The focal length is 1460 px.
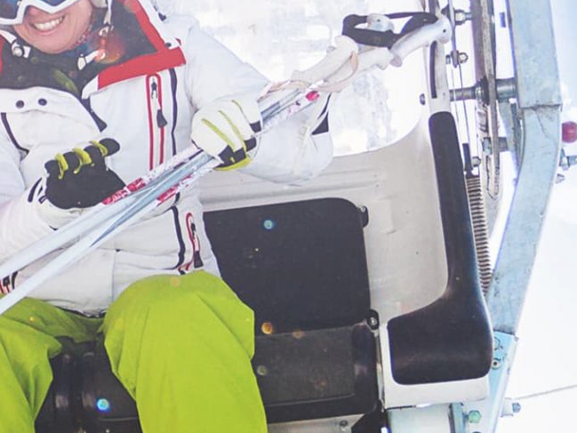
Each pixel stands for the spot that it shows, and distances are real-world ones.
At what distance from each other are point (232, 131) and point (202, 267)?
14.7 inches

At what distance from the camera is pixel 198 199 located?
2.79 metres

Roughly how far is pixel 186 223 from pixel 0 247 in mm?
309

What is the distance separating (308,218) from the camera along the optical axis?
2983mm

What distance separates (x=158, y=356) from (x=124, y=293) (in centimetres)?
19

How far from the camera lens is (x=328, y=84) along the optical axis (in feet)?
7.58

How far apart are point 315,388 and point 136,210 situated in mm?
384

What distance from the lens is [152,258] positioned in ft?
7.83

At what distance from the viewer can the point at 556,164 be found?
8.13ft

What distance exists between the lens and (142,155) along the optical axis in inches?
95.3

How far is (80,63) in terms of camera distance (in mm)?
2436

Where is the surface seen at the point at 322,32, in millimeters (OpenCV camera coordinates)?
(73, -411, 3313)

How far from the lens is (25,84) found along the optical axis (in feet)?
7.93

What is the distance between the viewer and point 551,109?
2472 millimetres

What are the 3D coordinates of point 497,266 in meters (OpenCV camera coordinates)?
(0.36, 0.09, 2.54)

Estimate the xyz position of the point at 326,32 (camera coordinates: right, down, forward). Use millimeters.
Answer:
(83, -411, 3316)

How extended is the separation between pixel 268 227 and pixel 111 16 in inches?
27.5

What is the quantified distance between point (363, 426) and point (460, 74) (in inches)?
28.9
